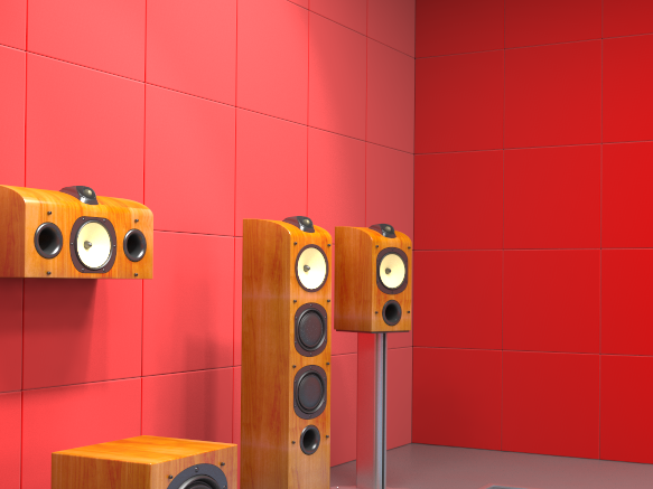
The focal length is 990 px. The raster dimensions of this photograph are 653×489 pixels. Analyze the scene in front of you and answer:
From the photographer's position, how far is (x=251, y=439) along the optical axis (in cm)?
338

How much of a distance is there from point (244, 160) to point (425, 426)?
74.1 inches

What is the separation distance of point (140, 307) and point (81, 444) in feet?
1.64

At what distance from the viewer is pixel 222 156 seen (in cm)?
382

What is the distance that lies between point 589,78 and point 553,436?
5.67ft

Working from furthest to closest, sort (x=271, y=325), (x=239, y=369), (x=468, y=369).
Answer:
(x=468, y=369) → (x=239, y=369) → (x=271, y=325)

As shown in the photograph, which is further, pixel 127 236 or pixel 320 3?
pixel 320 3

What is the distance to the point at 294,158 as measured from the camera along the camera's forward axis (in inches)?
166

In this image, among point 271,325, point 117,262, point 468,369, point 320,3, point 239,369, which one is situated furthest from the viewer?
point 468,369

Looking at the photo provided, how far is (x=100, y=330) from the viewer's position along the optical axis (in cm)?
327

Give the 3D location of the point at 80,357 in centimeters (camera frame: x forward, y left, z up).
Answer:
(320, 77, -36)

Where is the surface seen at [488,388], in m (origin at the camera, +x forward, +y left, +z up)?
(4.88, -0.81, -0.72)

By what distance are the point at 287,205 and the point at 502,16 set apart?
1.61 metres

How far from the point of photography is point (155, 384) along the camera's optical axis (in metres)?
3.48

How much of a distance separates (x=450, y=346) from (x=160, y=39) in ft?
7.39

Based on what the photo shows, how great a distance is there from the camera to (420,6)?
17.0 ft

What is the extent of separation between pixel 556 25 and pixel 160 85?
7.06 ft

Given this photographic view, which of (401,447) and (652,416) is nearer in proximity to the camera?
(652,416)

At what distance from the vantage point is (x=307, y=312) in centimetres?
335

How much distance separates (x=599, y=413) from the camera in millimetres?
4575

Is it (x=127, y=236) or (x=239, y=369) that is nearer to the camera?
(x=127, y=236)

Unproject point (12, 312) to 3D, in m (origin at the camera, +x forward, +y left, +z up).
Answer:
(2.99, 0.91, -0.20)

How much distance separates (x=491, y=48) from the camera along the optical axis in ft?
16.2
